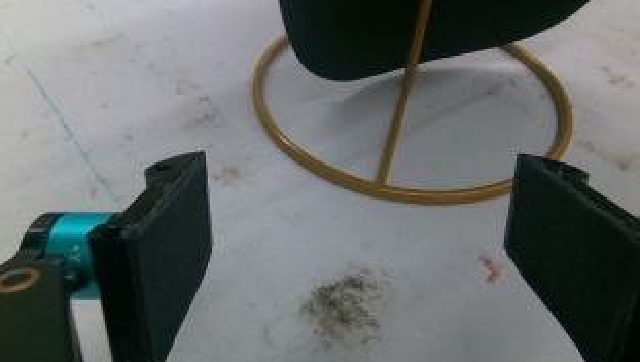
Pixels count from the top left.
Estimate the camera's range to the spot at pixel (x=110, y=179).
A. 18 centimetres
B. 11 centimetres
A
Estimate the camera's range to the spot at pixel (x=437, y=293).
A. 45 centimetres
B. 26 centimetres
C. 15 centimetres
C
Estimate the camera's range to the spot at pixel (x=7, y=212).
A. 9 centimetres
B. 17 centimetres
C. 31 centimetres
B
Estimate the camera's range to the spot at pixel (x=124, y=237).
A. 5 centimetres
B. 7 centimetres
B
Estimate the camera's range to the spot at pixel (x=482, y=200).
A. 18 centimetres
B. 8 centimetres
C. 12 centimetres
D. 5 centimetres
A
